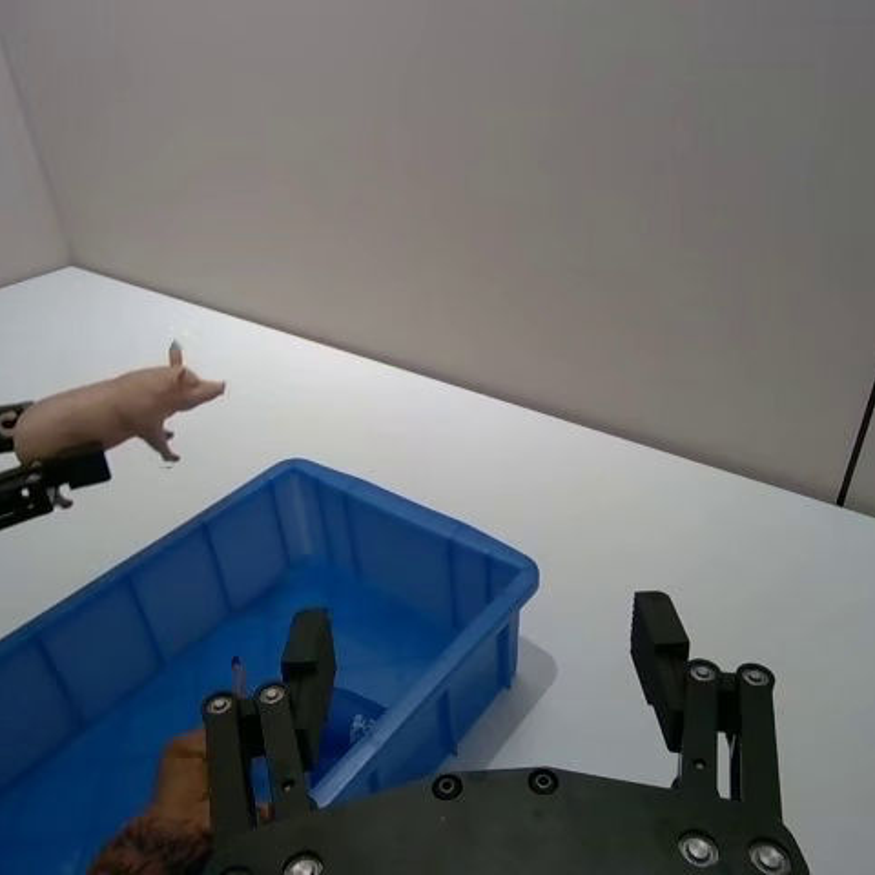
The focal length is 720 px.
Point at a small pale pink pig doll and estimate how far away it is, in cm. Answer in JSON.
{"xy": [110, 411], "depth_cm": 32.5}
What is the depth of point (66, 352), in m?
0.74
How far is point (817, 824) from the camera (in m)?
0.30
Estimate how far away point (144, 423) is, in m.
0.34
